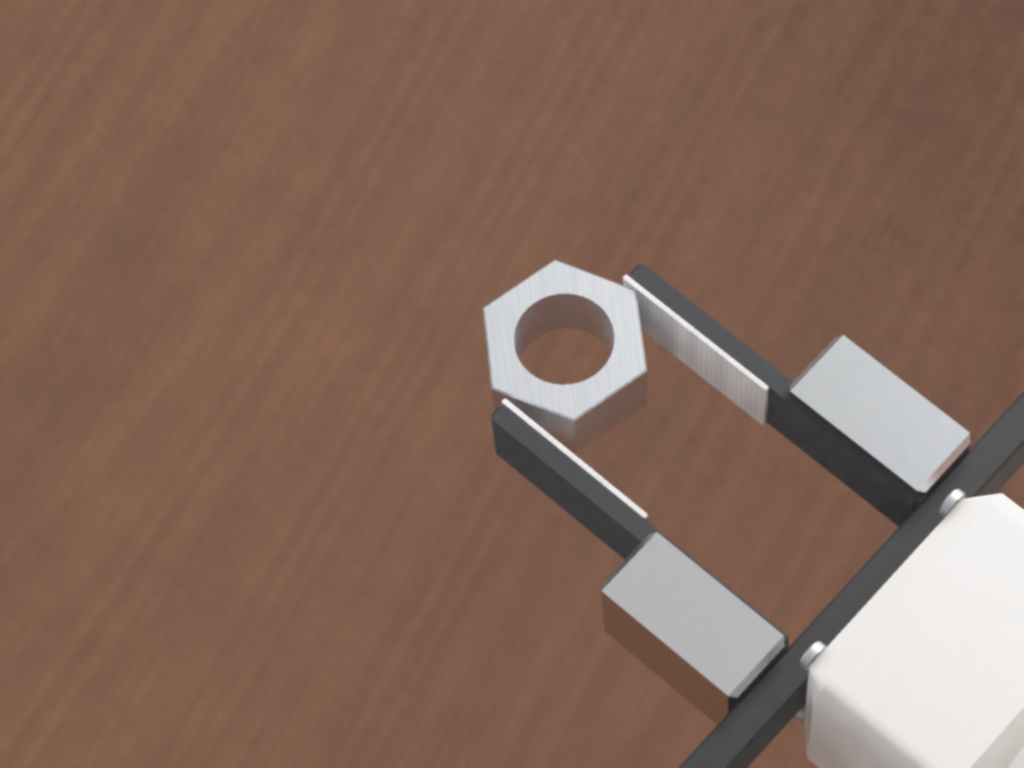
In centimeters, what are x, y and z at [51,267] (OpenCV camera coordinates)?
(-19.3, -4.9, 137.5)

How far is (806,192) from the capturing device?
1.379m

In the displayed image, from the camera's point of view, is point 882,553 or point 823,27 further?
point 823,27

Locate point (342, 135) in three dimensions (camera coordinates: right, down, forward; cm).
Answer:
(-7.2, -10.6, 139.4)

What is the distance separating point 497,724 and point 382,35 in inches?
12.17

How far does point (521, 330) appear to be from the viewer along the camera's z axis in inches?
21.56

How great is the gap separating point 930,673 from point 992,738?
0.014 meters

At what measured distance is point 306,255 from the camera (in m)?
1.374

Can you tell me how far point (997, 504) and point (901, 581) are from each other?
20mm

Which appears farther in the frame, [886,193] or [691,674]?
[886,193]

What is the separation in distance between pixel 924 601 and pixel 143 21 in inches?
37.51

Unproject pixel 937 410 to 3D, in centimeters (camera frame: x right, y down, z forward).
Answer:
(6.9, 0.4, 53.0)

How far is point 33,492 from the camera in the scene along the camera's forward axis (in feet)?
4.396

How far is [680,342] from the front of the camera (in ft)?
1.796

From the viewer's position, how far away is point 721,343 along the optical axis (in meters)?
0.539

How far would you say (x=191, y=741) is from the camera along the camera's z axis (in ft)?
4.269

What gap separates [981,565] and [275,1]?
3.095ft

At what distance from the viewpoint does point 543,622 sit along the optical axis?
1315 mm

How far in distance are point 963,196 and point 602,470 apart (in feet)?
0.638

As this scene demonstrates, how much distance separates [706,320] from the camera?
0.541 meters

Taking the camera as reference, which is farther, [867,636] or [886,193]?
[886,193]
